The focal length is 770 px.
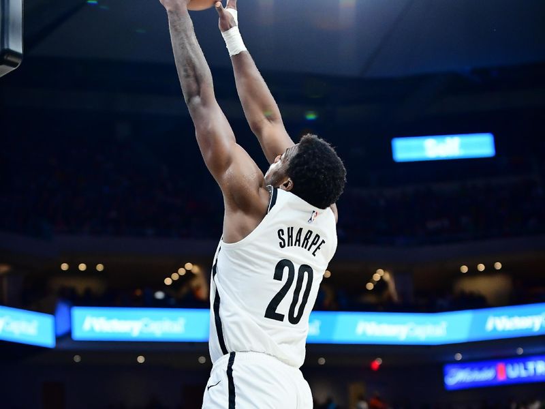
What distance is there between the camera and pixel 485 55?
19.2 m

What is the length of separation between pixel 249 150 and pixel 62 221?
8.36 metres

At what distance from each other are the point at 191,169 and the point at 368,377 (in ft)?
34.1

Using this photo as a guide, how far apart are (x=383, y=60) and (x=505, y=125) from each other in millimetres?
13878

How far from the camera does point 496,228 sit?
1033 inches

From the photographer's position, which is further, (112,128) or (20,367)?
(112,128)

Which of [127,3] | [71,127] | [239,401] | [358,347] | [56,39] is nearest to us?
[239,401]

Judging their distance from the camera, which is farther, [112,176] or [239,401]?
[112,176]

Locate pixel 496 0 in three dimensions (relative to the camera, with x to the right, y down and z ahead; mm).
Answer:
(4516, -4105, 15516)

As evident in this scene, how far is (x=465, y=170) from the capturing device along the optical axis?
97.0 ft

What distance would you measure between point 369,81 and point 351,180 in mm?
4250

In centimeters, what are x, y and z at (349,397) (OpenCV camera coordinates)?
(267, 664, 2662)

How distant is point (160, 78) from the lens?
1041 inches

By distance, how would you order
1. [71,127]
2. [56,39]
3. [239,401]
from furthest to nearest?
[71,127]
[56,39]
[239,401]

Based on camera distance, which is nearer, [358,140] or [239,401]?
[239,401]

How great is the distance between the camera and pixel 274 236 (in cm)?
337

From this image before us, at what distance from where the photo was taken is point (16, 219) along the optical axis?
71.8 ft

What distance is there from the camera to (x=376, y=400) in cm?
1673

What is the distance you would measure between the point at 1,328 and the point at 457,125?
63.7 ft

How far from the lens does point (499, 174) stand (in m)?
29.2

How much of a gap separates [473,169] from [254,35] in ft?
51.7

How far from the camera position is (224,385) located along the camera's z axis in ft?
10.8

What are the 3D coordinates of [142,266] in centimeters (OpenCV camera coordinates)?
(-433, 205, 2570)
